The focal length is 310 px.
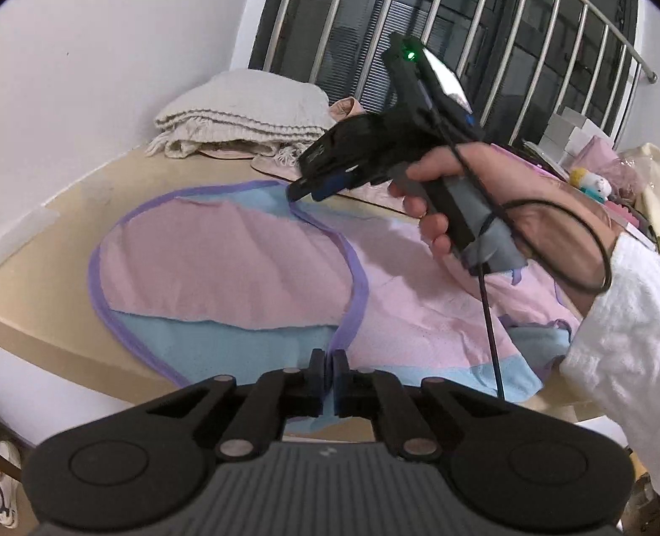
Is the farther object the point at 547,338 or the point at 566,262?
the point at 547,338

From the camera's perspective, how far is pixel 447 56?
30.08 inches

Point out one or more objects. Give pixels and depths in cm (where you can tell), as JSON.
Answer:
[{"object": "folded cream blanket", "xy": [246, 116], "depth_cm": 42.6}, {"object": "garment", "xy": [254, 267], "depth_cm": 24.2}, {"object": "worktop", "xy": [48, 288]}]

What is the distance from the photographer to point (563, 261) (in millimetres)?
175

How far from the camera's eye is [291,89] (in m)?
0.517

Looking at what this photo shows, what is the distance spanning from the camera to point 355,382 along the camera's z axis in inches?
4.06

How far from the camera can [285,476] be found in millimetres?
49

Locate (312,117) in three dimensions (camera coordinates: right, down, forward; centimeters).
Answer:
(-2.8, -23.9, 46.0)

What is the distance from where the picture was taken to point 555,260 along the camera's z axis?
0.586ft

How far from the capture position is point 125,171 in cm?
34.3

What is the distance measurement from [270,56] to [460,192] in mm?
779

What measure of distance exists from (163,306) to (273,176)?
11.19 inches

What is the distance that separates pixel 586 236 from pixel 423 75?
6.03 inches

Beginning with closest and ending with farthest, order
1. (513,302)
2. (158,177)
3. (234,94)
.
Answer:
(513,302), (158,177), (234,94)

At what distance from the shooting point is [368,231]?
0.337 meters

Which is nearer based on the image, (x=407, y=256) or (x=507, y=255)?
(x=507, y=255)

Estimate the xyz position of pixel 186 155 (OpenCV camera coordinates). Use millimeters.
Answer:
(-215, -171, 417)

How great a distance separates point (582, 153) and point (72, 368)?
1077mm
